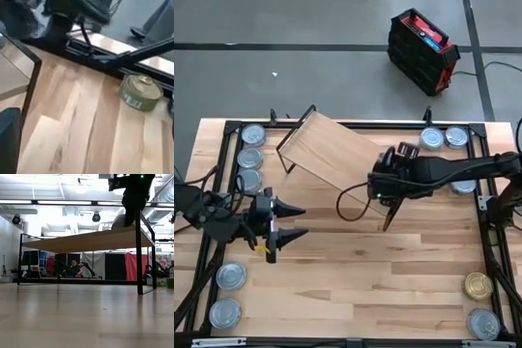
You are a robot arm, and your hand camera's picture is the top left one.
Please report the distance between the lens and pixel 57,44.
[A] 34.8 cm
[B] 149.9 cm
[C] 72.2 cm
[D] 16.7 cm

C

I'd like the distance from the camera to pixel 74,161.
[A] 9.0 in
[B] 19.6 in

B

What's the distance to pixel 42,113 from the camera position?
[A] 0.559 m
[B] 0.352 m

A

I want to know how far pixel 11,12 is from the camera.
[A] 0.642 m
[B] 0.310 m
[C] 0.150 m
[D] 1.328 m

B

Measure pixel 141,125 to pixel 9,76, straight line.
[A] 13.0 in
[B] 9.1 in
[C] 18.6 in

A

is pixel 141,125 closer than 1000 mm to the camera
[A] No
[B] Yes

B

